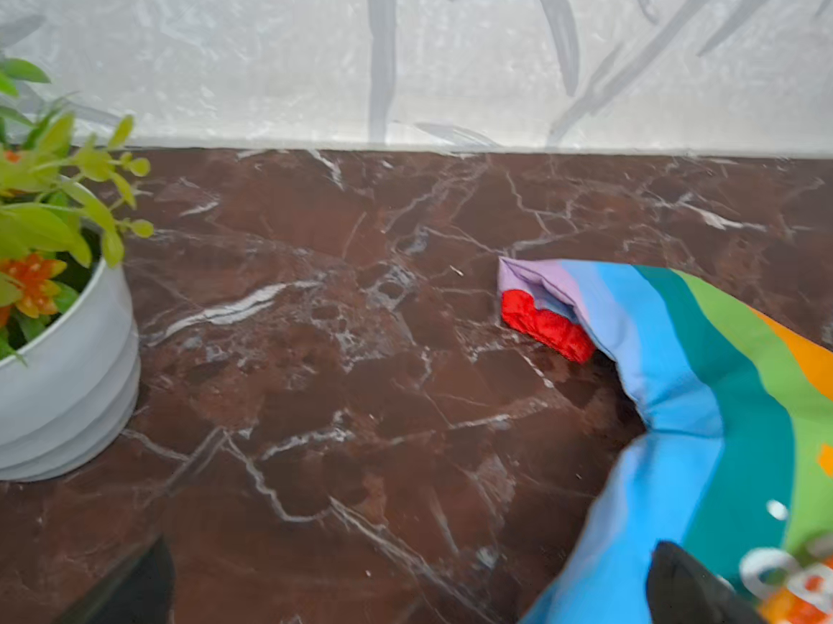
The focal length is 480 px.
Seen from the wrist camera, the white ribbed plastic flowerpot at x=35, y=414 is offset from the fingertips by 16 centimetres left.
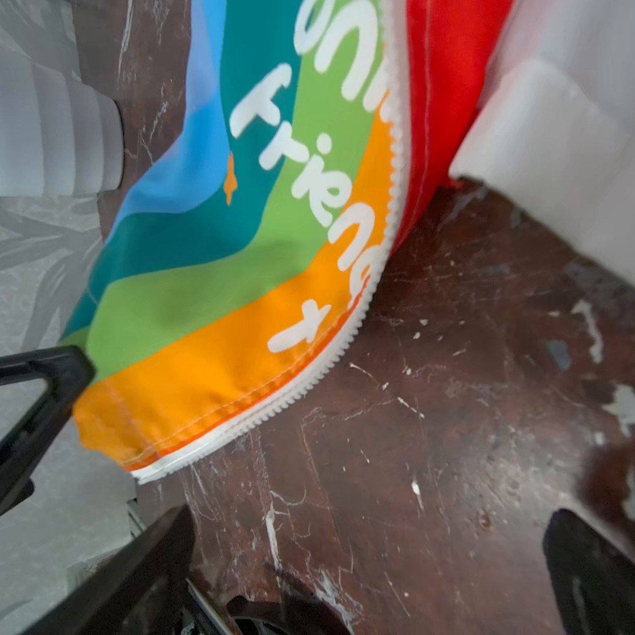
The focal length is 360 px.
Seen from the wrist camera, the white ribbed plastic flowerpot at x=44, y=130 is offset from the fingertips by 29 centimetres left.
